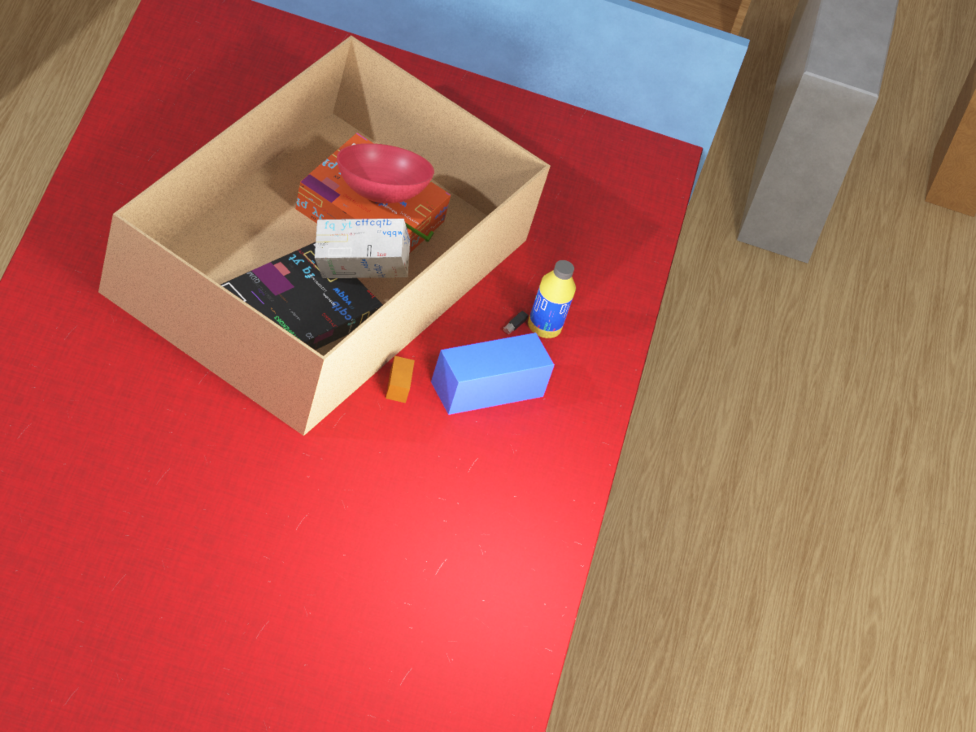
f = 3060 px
the block near (400, 379)–the plug near (516, 322) distance - 0.8 feet
camera depth of the plug near (516, 322) - 15.8 feet
camera depth of the block near (400, 379) - 15.2 feet
camera range to the bottle near (553, 301) - 15.6 feet
depth reading for point (865, 106) - 19.4 feet
sensor-to-box near (492, 373) distance - 15.2 feet
